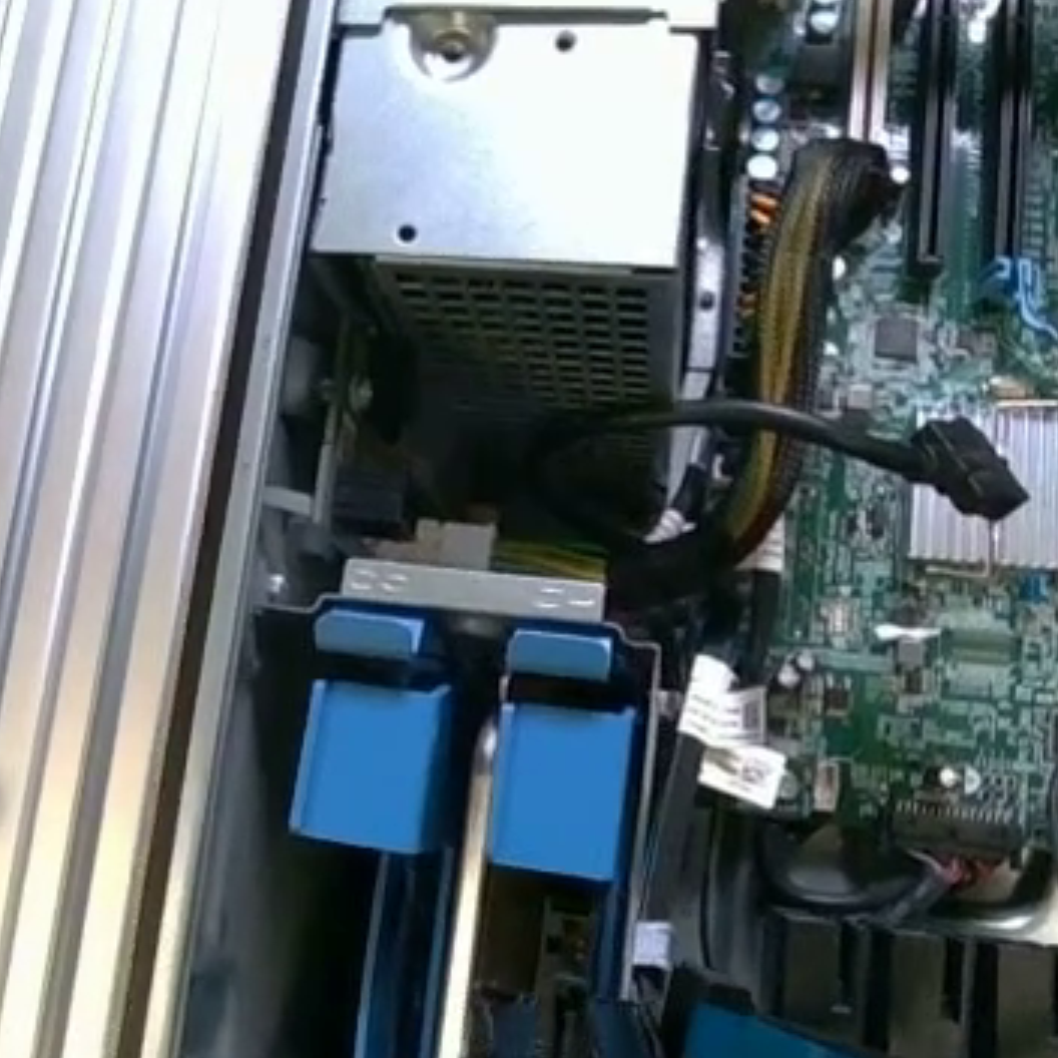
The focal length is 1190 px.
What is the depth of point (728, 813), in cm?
32.1
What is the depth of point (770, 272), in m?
0.257
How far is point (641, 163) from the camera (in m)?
0.197
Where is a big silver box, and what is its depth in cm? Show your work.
Pixel: (518, 55)
Opposite edges: (334, 109), (692, 150)
Size in the image = √((692 − 334)² + (150 − 109)²) = 360 px
Real size ≈ 6.3 cm
Distance from the camera = focal length × real size ÷ size in the image = 1190 × 6.3 ÷ 360 = 20.8 cm
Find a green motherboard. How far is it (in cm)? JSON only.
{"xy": [954, 665], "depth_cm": 31.6}
